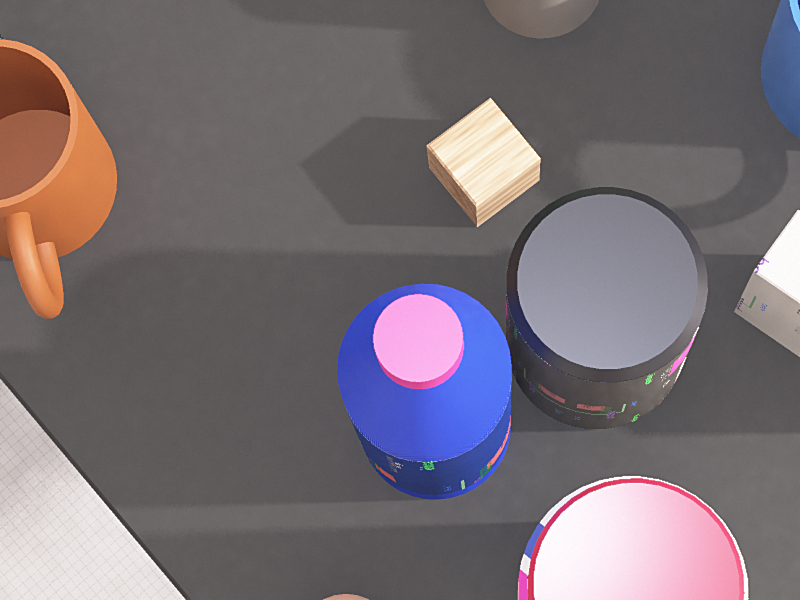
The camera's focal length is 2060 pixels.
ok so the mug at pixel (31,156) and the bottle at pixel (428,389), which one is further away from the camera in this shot the mug
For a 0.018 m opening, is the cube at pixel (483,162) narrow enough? nope
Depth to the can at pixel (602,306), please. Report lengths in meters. 0.752 m
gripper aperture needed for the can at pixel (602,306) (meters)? 0.072 m
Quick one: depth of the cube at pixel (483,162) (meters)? 0.847 m
